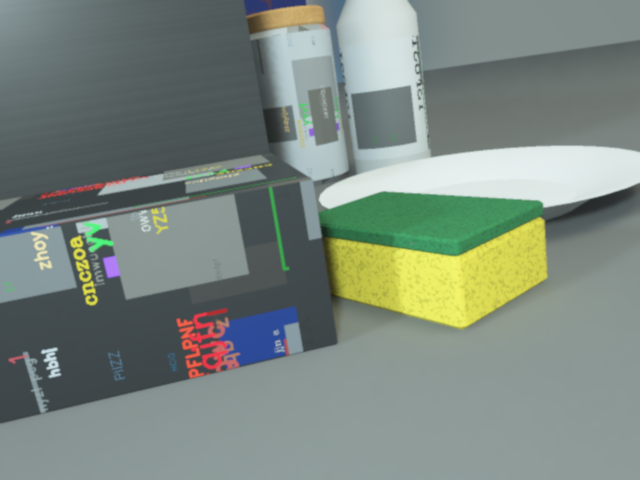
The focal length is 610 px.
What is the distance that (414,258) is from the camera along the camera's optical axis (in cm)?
21.8

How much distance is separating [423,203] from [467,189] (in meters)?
0.161

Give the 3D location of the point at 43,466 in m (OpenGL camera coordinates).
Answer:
(-0.077, -0.063, -0.169)

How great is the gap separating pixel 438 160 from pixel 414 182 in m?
0.039

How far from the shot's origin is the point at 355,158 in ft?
1.807

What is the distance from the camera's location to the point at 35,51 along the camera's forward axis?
32.5 centimetres

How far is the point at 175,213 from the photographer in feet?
0.635

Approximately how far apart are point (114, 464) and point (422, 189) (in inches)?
12.17

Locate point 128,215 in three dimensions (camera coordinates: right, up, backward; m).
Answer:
(-0.060, 0.008, -0.191)

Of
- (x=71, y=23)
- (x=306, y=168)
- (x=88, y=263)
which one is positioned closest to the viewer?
(x=88, y=263)

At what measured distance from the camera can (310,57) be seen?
50.5 centimetres

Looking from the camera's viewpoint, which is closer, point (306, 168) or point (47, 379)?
point (47, 379)

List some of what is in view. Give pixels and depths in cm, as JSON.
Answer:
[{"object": "plate", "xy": [503, 176], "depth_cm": 42.8}, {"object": "jar", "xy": [299, 90], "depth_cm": 50.7}]

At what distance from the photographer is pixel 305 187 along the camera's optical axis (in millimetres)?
201

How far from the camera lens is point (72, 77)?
33.4 centimetres

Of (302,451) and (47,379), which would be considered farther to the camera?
(47,379)

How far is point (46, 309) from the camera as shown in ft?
0.628

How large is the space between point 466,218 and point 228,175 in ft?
0.300
